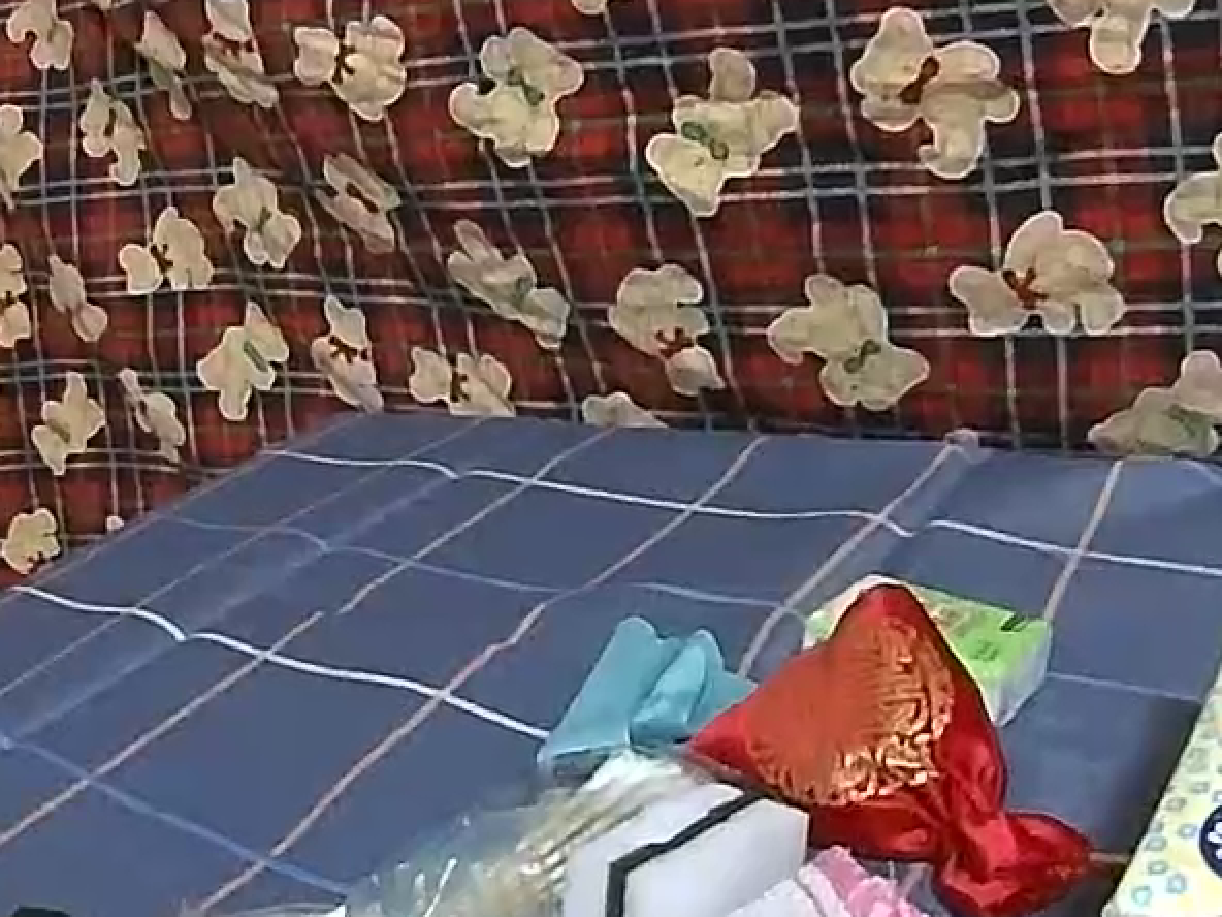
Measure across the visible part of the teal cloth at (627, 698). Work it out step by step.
True span ≈ 6.9 cm
Opposite edges: (539, 763), (713, 636)
Span in the image = √((713 - 539)² + (763 - 636)²) = 215 px
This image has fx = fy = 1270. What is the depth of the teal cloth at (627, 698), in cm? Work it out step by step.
Depth = focal length × true span / span in the image = 1270 × 6.9 / 215 = 40.8 cm
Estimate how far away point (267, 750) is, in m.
0.41
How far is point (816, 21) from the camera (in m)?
0.51
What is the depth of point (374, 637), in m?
0.48
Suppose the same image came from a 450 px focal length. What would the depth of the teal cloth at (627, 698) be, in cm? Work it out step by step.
Depth = focal length × true span / span in the image = 450 × 6.9 / 215 = 14.4 cm
